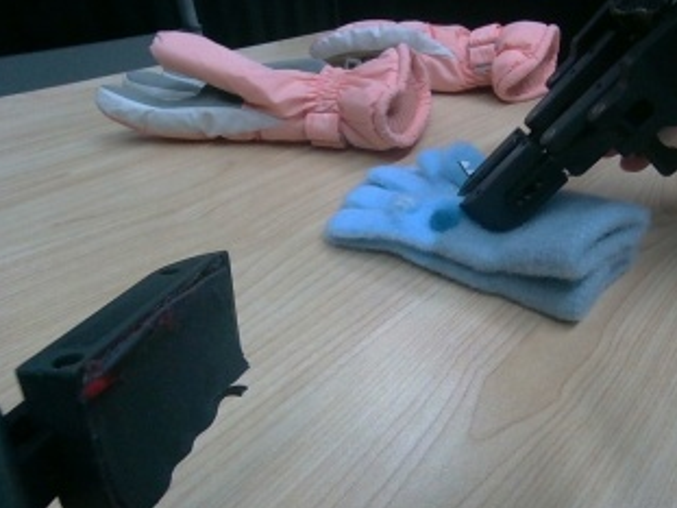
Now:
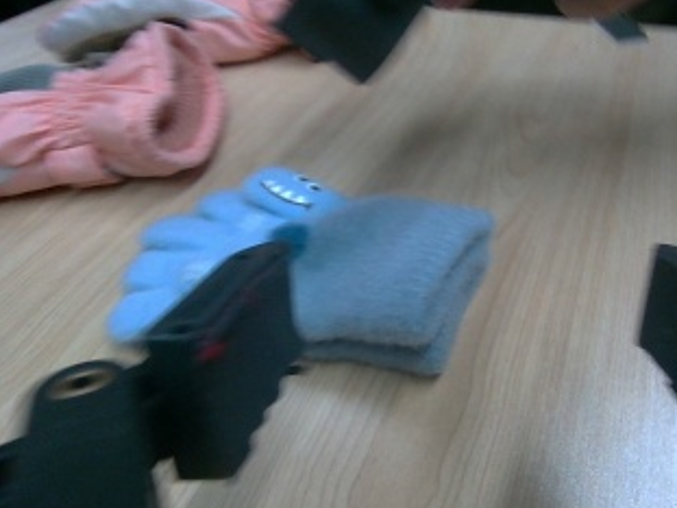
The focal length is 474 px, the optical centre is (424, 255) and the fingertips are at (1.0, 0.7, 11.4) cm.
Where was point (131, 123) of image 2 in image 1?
[375, 101]
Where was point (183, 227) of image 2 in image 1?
[399, 176]
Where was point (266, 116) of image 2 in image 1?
[458, 131]
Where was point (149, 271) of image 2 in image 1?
[366, 196]
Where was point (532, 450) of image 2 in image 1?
[646, 397]
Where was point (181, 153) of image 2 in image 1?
[397, 135]
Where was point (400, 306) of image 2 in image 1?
[563, 241]
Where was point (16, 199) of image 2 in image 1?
[270, 144]
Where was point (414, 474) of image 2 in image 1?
[541, 382]
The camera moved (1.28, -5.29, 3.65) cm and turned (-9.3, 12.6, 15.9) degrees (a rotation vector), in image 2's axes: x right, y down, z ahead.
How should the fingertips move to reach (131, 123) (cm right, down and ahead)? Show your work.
Match in image 1: (375, 101)
Lens distortion: small
Corrected for the turn = (375, 101) rotated by (9.3, -12.6, -15.9) degrees = (201, 36)
Disparity in y = 36 − 123 = -87 px
Pixels from centre = 36 − 255 = -219 px
Depth = (focal length × move down − pixels from centre × move ahead) ÷ disparity = (474 × (-5.29) − (-219) × 3.65) ÷ (-87) = (-2507.46 − (-799.35)) ÷ (-87) = -1708.11 ÷ (-87) = 19.6 cm
Right of the camera ≈ -12.2 cm
Down from the camera ≈ -5.6 cm
Offset = (right, down, depth) − fingertips = (-12.2, -5.6, 19.6) − (1.0, 0.7, 11.4) = (-13.2, -6.3, 8.2) cm
Is that point where the fingertips would close? no
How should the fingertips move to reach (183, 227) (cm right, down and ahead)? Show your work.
Match in image 1: (399, 176)
Lens distortion: small
Corrected for the turn = (399, 176) rotated by (9.3, -12.6, -15.9) degrees = (255, 116)
Disparity in y = 116 − 227 = -111 px
Pixels from centre = 116 − 255 = -139 px
Depth = (focal length × move down − pixels from centre × move ahead) ÷ disparity = (474 × (-5.29) − (-139) × 3.65) ÷ (-111) = (-2507.46 − (-507.35)) ÷ (-111) = -2000.11 ÷ (-111) = 18.0 cm
Right of the camera = (x − centre x) × depth ÷ focal length = (183 − 424) × 18.0 ÷ 474 = -9.2 cm
Down from the camera = (y − centre y) × depth ÷ focal length = (227 − 255) × 18.0 ÷ 474 = -1.1 cm
Offset = (right, down, depth) − fingertips = (-9.2, -1.1, 18.0) − (1.0, 0.7, 11.4) = (-10.2, -1.8, 6.6) cm
Is that point where the fingertips would close? no
